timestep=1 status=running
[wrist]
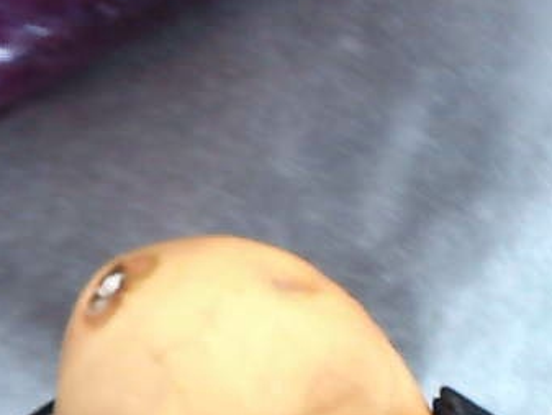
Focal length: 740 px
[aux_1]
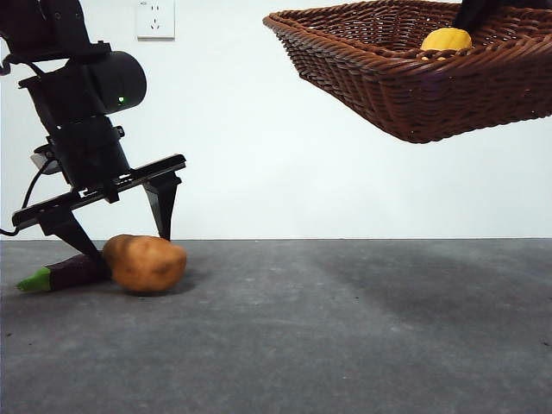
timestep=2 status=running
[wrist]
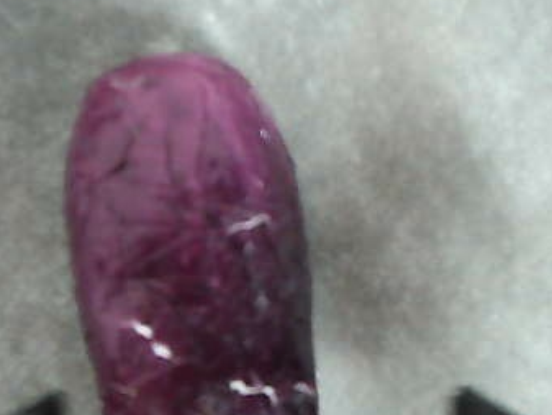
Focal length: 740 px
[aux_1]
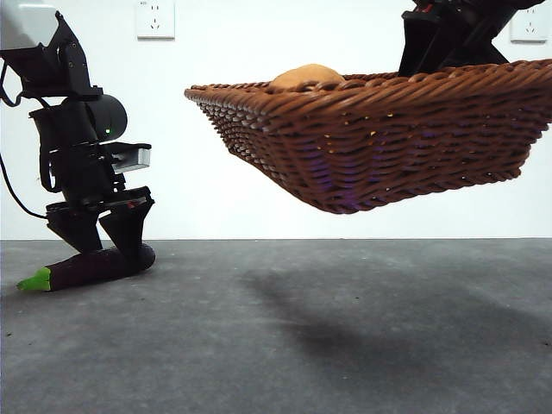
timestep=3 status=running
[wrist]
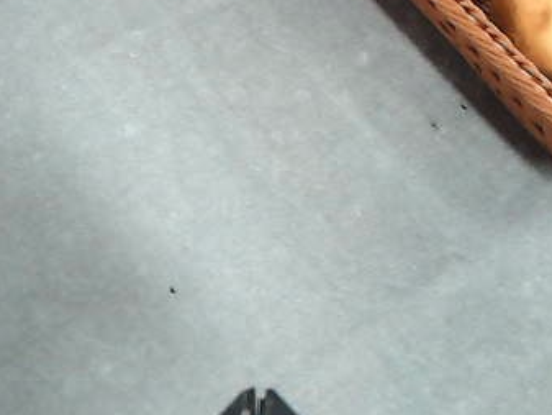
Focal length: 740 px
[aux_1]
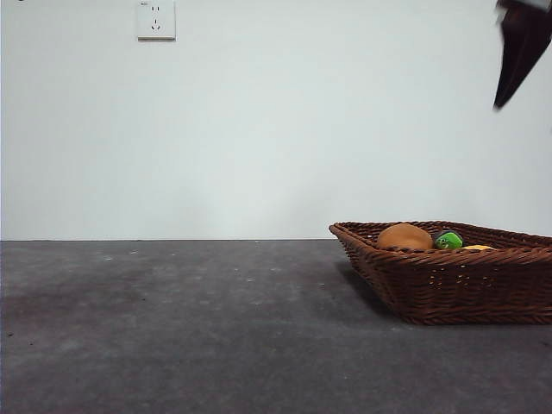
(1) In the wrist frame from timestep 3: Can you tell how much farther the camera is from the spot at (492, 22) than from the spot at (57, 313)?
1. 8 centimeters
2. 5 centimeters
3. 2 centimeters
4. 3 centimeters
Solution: 1
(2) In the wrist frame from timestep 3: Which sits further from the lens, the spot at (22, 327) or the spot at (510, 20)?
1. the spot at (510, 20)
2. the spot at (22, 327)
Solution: 1
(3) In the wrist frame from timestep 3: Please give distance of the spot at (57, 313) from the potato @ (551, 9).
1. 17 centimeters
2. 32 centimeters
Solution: 2
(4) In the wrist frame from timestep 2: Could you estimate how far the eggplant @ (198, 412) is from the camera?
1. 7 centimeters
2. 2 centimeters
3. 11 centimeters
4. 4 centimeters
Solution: 3
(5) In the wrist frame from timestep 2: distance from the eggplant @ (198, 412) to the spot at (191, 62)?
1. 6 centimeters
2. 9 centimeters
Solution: 1
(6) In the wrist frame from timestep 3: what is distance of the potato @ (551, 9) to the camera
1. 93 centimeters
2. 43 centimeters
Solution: 2
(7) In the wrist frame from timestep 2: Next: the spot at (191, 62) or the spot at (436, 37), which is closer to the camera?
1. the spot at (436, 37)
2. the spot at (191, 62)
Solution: 2
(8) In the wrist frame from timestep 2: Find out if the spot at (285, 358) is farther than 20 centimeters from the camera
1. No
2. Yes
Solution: 1
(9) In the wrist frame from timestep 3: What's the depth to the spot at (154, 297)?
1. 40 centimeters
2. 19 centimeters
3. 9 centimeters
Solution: 1
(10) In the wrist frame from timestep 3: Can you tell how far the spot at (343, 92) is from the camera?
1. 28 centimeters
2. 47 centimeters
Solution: 2
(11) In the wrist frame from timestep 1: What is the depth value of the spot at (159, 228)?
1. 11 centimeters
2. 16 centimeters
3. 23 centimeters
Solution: 2
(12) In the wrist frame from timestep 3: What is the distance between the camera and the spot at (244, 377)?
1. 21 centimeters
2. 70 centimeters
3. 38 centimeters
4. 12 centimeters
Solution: 3
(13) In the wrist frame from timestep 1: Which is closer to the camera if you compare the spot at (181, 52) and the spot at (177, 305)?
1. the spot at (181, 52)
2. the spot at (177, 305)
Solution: 2
